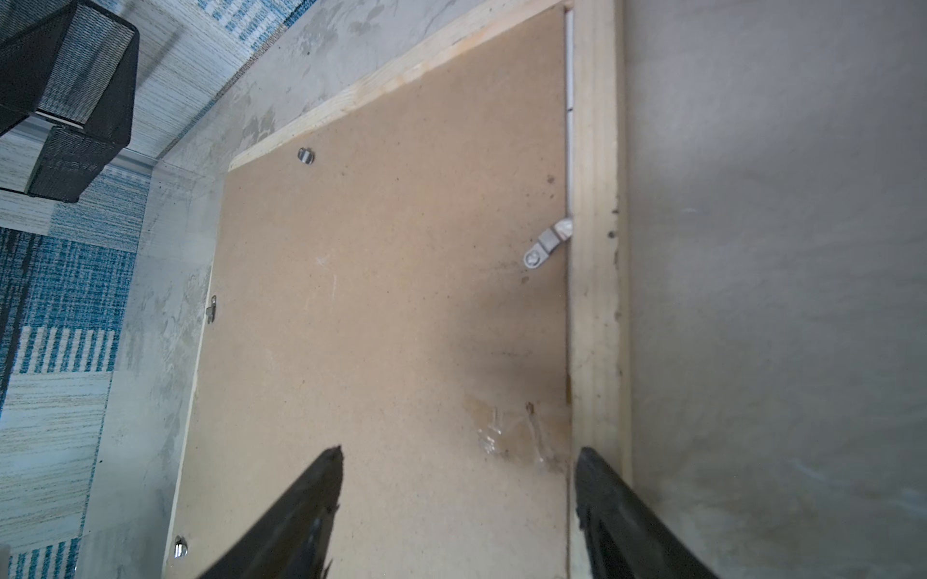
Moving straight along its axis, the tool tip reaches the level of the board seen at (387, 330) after 8.6 centimeters.
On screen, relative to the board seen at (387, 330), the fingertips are lower.
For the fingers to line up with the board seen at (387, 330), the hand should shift 3.6 centimeters left.
